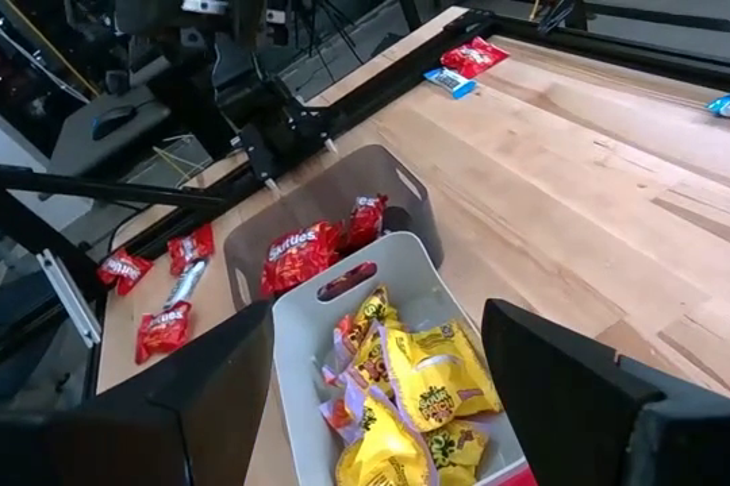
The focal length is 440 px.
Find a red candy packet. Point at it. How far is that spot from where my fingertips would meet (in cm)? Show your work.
Where the fingertips would meet: pixel (384, 317), depth ≈ 10.9 cm
Red candy packet: pixel (125, 269), depth ≈ 64.1 cm
Ahead = object depth - fingertip depth = 64.1 - 10.9 = 53.2 cm
Right of the fingertips ≈ -33.0 cm
Down from the fingertips ≈ 2.1 cm
Straight-line distance = sqrt(ahead^2 + right^2 + down^2) = sqrt(53.2^2 + (-33.0)^2 + 2.1^2) = 62.6 cm
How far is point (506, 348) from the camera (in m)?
0.093
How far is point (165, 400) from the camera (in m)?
0.060
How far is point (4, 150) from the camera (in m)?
2.998
